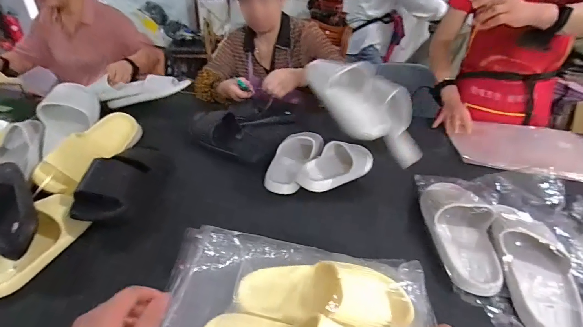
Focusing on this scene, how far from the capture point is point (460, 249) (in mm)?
561

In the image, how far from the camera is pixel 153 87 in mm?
1009

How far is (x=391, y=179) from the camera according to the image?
2.502 feet

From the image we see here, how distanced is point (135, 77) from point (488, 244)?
1205 mm

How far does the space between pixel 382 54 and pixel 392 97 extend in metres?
1.23

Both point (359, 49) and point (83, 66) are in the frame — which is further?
point (359, 49)

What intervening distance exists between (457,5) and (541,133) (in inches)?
18.61

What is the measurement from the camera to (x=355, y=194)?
2.378ft

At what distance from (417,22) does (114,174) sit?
1.64 metres

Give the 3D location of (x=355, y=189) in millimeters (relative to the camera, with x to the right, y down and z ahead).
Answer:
(150, 61, 734)

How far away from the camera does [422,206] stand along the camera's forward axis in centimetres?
67.0

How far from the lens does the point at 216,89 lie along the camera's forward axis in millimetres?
1071

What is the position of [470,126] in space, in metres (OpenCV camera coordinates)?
(0.554, -0.113, 0.965)

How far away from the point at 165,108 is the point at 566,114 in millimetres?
2390

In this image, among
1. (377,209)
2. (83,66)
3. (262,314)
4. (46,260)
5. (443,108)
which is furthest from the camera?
(83,66)

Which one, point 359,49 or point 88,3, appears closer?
point 88,3

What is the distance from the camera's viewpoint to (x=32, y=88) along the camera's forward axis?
1429 mm

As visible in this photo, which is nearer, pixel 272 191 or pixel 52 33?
pixel 272 191

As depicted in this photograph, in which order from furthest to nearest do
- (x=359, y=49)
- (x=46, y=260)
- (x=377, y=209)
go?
(x=359, y=49)
(x=377, y=209)
(x=46, y=260)

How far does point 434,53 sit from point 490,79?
207mm

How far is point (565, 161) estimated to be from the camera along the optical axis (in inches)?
33.94

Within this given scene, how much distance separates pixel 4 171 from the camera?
0.56 m

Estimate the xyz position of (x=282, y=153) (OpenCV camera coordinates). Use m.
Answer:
(-0.023, -0.026, 0.778)
